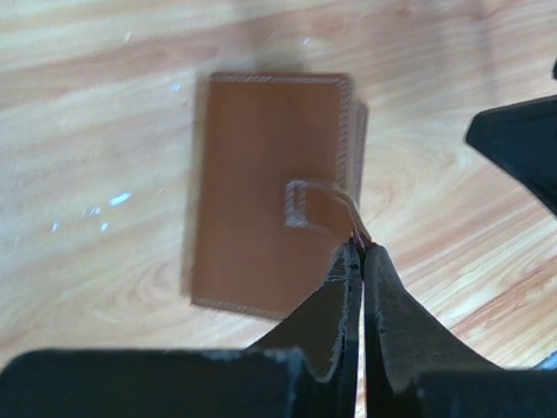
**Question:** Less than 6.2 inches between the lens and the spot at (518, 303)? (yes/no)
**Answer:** No

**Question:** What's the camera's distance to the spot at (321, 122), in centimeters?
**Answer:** About 21.6 centimeters

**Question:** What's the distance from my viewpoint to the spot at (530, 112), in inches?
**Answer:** About 6.1 inches

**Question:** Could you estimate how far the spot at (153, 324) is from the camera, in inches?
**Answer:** About 9.7 inches

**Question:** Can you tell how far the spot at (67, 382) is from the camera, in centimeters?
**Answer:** About 3.5 centimeters

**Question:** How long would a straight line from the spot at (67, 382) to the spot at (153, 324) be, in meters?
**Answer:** About 0.221 meters

